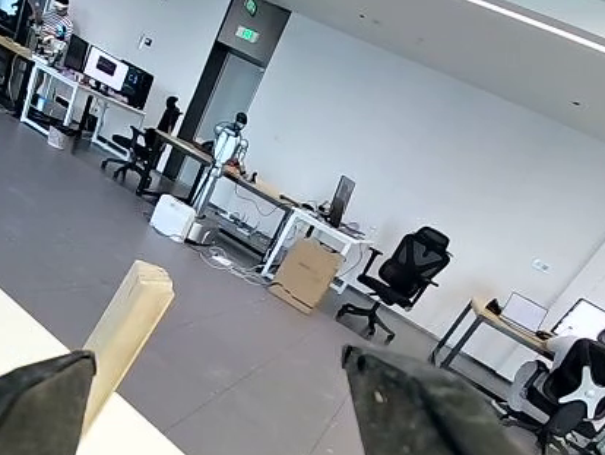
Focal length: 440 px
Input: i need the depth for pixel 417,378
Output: 7.3 cm
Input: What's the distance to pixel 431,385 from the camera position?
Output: 7.1 cm
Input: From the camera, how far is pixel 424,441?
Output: 6.5 cm
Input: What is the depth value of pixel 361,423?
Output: 8.9 cm
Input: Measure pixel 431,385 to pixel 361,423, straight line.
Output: 2.5 cm
